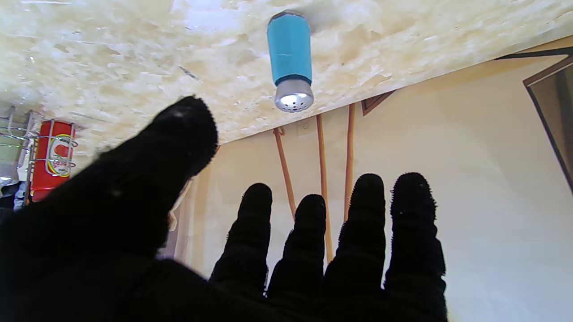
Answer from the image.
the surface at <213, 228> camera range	21.8 inches
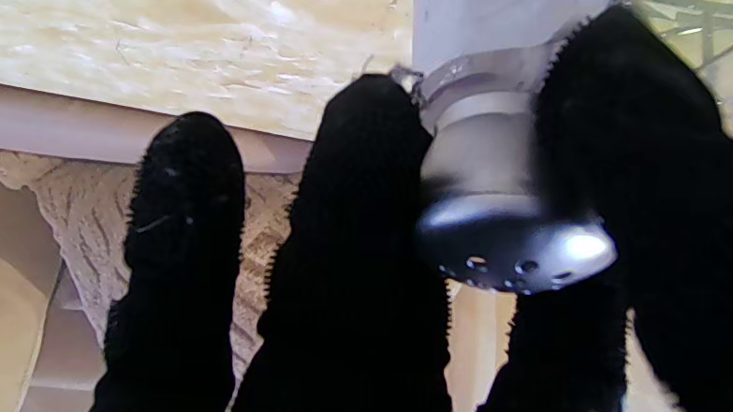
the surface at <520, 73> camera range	3.7 inches
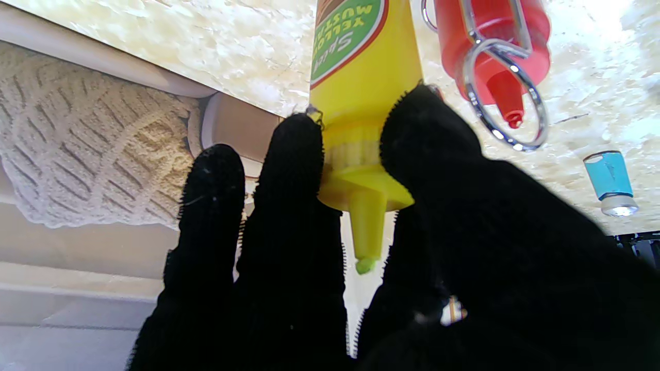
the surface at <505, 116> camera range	4.8 inches
